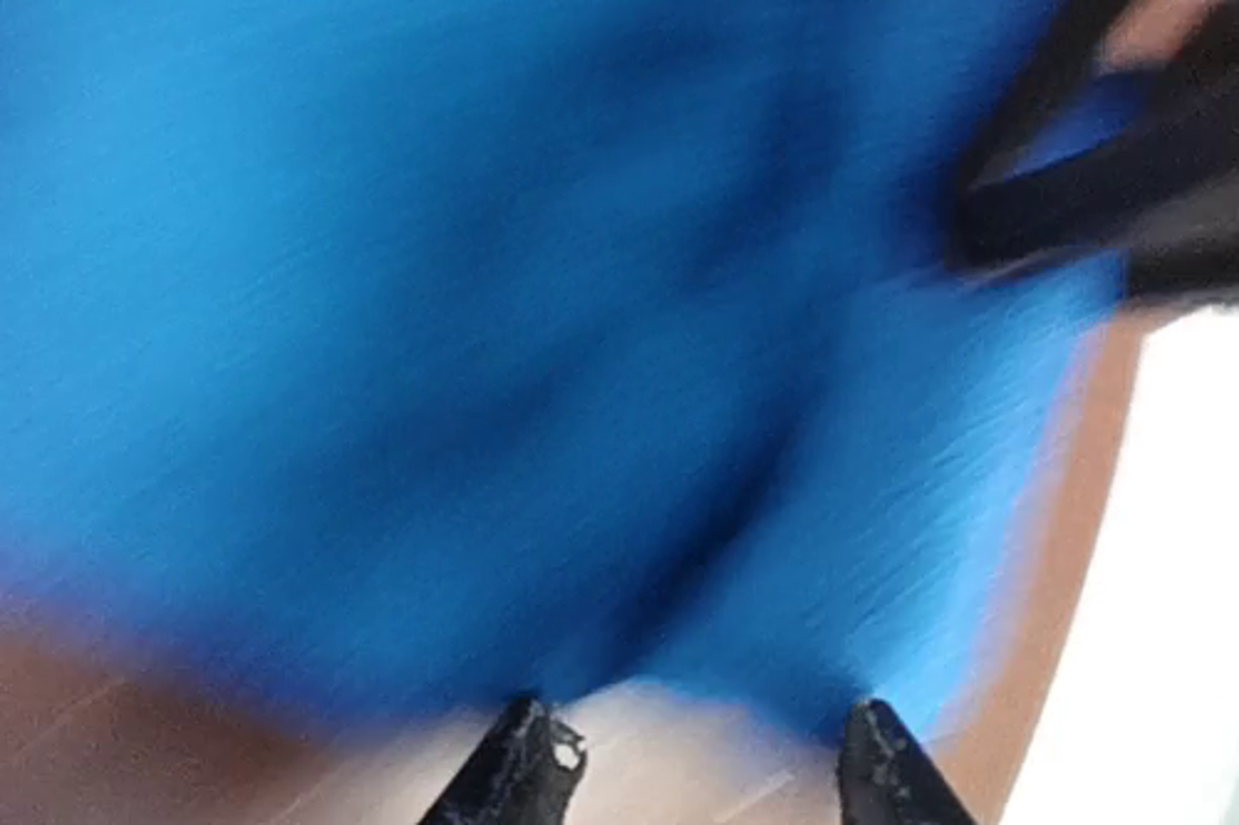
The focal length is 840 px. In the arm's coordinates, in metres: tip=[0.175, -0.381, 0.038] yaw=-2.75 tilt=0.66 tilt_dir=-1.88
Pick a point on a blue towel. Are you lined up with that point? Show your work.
Blue towel: at (415, 298)
Where the gripper would land, going straight down: (621, 678)
Offset right in the picture ≈ -0.030 m
Offset up in the picture ≈ 0.056 m
Picture right, in the arm's axes = (cos(yaw), sin(yaw)) = (cos(-2.75), sin(-2.75)) = (-0.924, -0.382)
Picture up, in the arm's axes = (-sin(yaw), cos(yaw)) = (0.382, -0.924)
Move = offset right × picture right + offset up × picture up = -0.030 × (-0.924, -0.382) + 0.056 × (0.382, -0.924) = (0.049, -0.040) m
Target = tip + move = (0.175, -0.381) + (0.049, -0.040) = (0.224, -0.421) m
Distance to move = √(0.049² + (-0.040)²) = 0.063 m
Lined up (within 0.02 m)? 0.063 ≥ 0.02, so no
